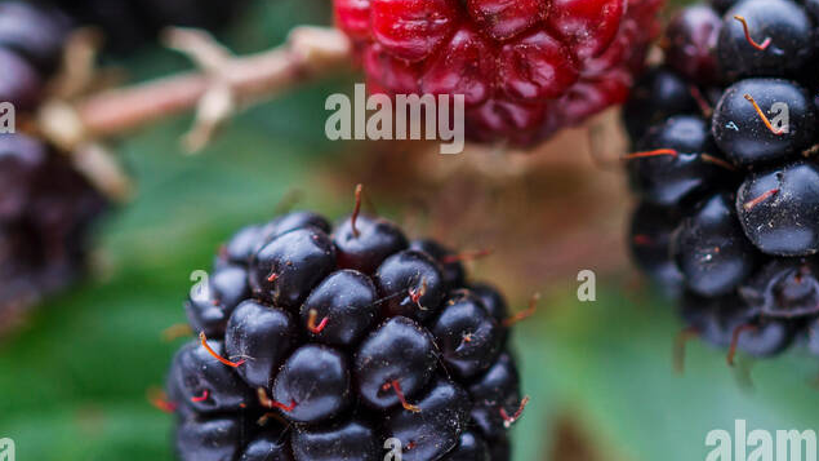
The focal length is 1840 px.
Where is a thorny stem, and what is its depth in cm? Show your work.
Pixel: (195, 91)
Edges: (41, 133), (350, 47)
Size in pixels = √((350 − 41)² + (133 − 47)²) = 321 px
Real size ≈ 1.5 cm
Distance from the camera = focal length × real size ÷ size in pixels = 1840 × 1.5 ÷ 321 = 8.6 cm
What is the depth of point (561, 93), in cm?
7.8
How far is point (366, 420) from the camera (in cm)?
7.6
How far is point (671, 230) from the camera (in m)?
0.079
